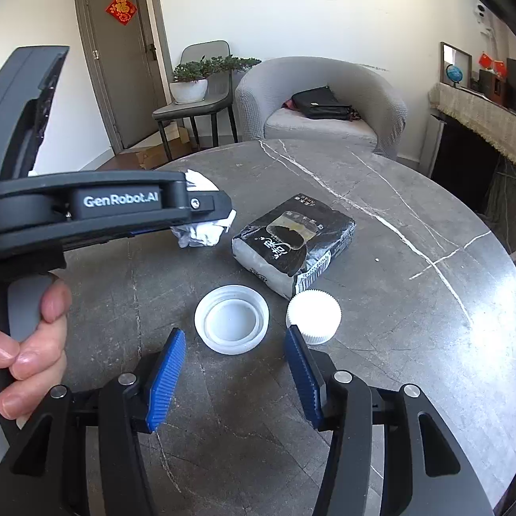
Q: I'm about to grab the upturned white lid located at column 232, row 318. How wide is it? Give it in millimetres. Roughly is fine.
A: 41 millimetres
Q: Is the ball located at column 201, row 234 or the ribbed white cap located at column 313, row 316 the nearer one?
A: the ribbed white cap
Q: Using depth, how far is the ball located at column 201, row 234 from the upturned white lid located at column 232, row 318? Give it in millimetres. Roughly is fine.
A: 53 millimetres
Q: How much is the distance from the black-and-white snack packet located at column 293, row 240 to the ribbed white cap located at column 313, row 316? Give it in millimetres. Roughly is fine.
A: 46 millimetres
